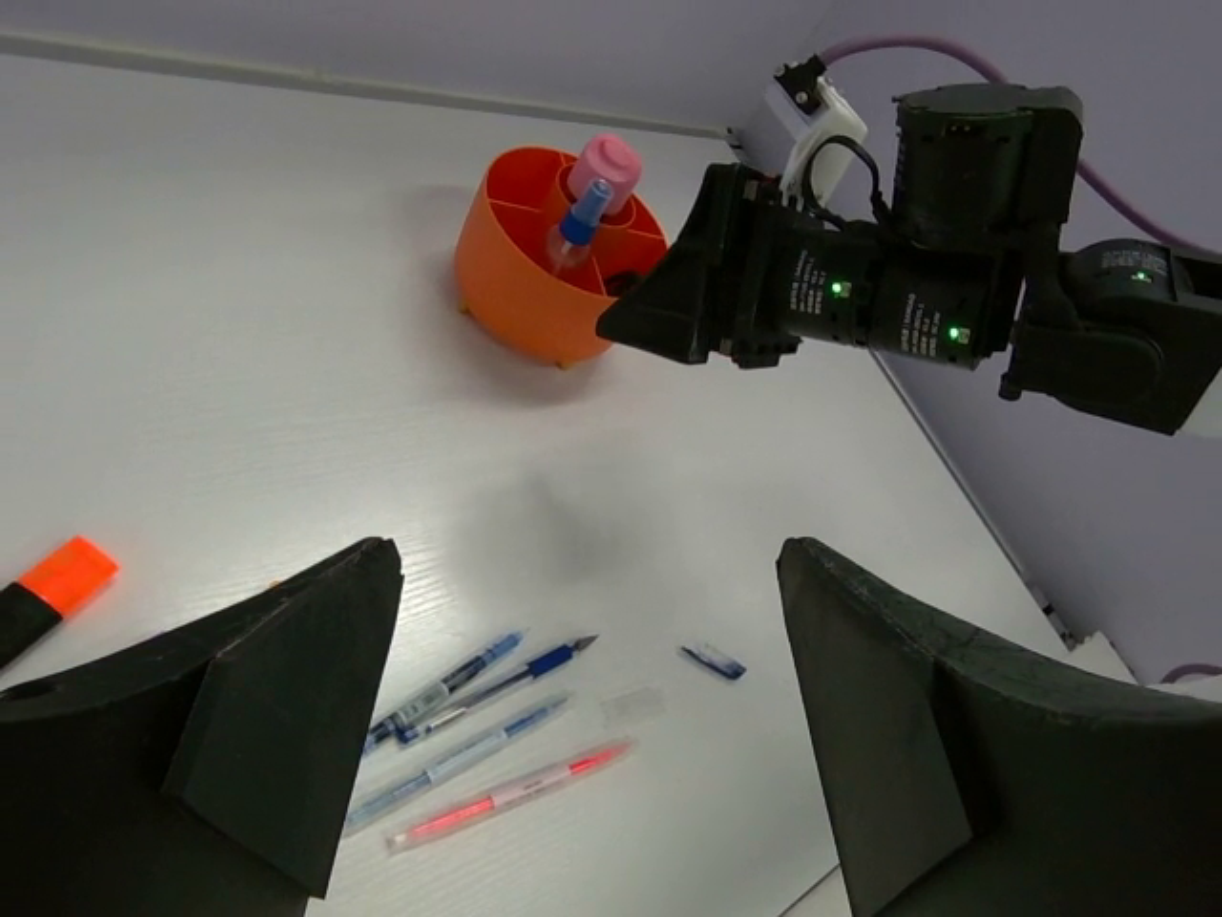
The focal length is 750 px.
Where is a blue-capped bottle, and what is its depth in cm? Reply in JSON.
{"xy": [569, 237], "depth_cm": 47.9}
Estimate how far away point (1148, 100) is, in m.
0.647
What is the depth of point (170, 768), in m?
0.074
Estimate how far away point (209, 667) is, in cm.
8.3
